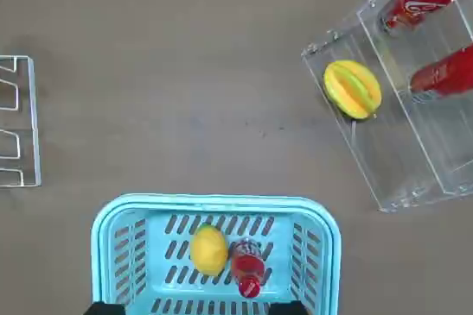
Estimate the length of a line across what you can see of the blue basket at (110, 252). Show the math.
Physical span ≈ 32.2 cm
Edge pixels: (91, 279), (339, 285)
Apparent span = √((339 − 91)² + (285 − 279)²) = 248 px
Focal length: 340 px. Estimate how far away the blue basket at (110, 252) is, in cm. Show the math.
Distance from the camera = focal length × physical span / apparent span = 340 × 32.2 / 248 = 44.1 cm
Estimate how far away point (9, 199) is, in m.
0.615
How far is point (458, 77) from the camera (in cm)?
39.3
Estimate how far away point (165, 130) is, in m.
0.591
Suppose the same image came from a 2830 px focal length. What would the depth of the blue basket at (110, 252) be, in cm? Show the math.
Distance from the camera = focal length × physical span / apparent span = 2830 × 32.2 / 248 = 367.4 cm
